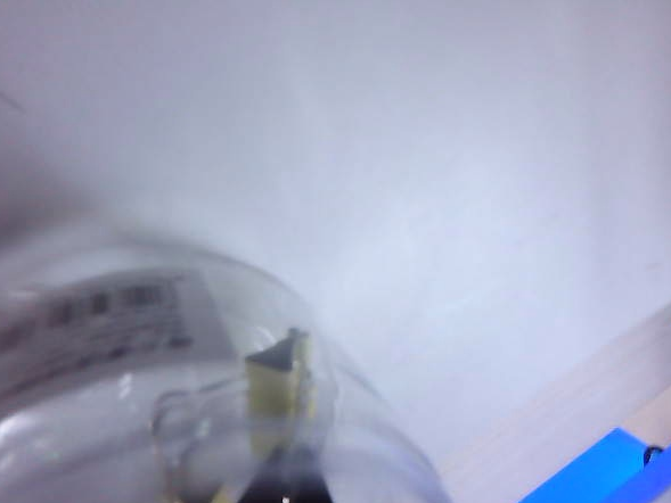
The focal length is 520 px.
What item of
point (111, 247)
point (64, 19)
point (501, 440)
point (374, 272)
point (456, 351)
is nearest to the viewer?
point (64, 19)

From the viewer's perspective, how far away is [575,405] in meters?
0.299

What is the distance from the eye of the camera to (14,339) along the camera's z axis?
0.426 feet

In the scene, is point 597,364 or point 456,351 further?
point 597,364

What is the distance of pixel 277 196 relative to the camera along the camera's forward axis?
11.8 centimetres

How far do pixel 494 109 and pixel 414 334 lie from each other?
6.6 centimetres

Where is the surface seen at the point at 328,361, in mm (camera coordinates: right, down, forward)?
(-2, 31, 143)

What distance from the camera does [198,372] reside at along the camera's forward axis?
0.475ft

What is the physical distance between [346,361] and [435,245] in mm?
41

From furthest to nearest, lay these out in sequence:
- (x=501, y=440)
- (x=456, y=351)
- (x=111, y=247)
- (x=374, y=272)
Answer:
1. (x=501, y=440)
2. (x=456, y=351)
3. (x=374, y=272)
4. (x=111, y=247)

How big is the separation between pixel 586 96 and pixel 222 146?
101mm

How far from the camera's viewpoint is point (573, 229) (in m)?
0.162

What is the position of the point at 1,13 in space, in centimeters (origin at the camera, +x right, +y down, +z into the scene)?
(-5.5, -3.9, 8.6)

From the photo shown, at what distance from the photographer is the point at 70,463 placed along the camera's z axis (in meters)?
0.140

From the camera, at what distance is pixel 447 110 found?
0.127 meters

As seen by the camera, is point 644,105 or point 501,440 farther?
point 501,440

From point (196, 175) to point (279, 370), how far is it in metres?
0.063

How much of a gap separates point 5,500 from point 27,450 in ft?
0.050

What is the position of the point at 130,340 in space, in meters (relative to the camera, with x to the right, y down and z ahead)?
(-0.054, 0.024, 0.138)

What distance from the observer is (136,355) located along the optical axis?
5.48 inches

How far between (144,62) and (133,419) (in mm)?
95

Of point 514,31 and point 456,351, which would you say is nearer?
point 514,31

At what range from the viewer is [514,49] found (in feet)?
0.419
